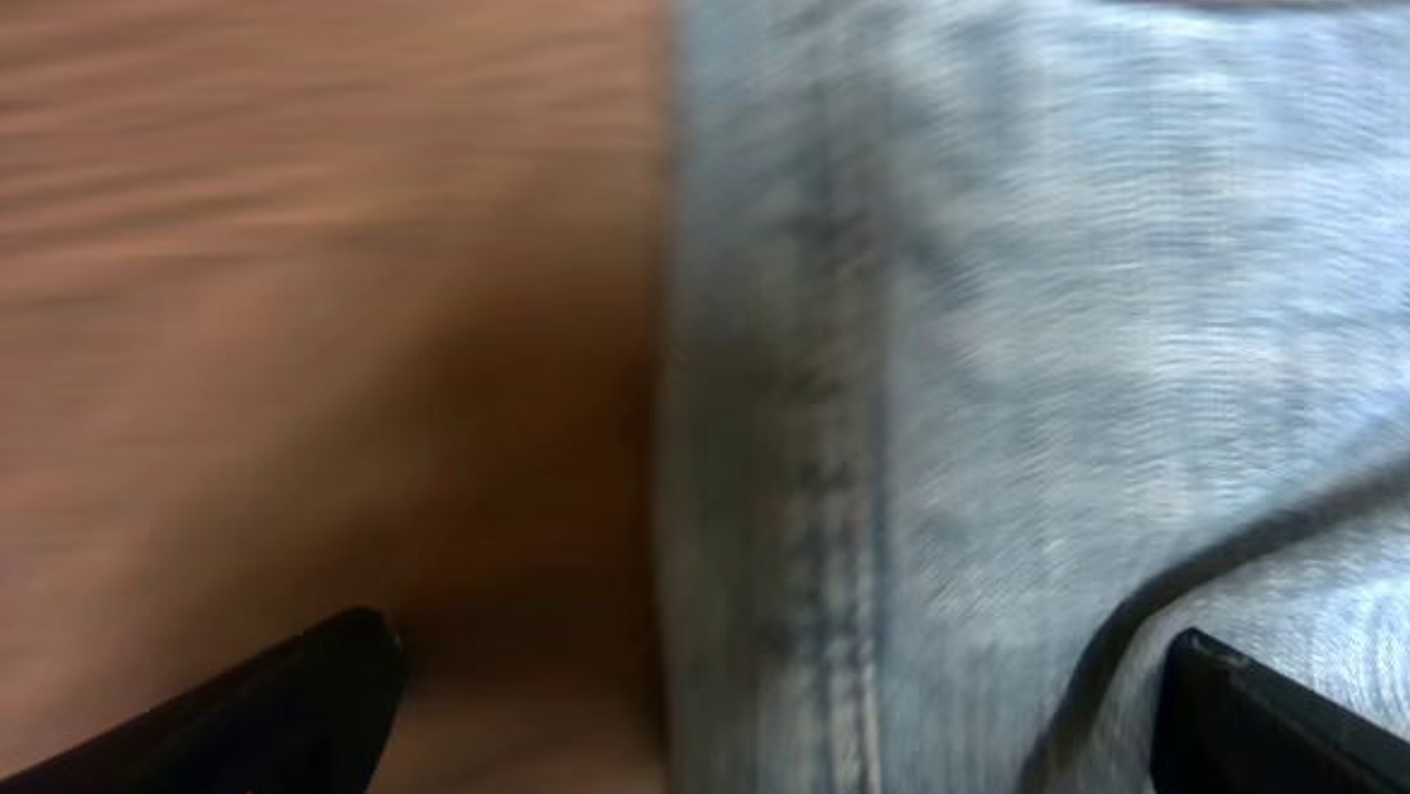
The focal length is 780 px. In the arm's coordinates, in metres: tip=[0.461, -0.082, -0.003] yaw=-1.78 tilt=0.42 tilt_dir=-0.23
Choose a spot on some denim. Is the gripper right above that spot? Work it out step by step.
Denim: at (1098, 386)
Spot straight below the gripper: (760, 638)
Gap right in the image ~ 0.042 m
Gap up in the image ~ 0.032 m
Image right, in the arm's axes = (cos(yaw), sin(yaw)) = (cos(-1.78), sin(-1.78)) = (-0.208, -0.978)
Image up, in the arm's axes = (-sin(yaw), cos(yaw)) = (0.978, -0.208)
Move = gap right * image right + gap up * image up = 0.042 * (-0.208, -0.978) + 0.032 * (0.978, -0.208) = (0.023, -0.048) m
Goal = tip + move = (0.461, -0.082) + (0.023, -0.048) = (0.484, -0.130) m
Distance to move = sqrt(0.023**2 + (-0.048)**2) = 0.053 m
Lined up (within 0.02 m)? 0.053 >= 0.02, so no
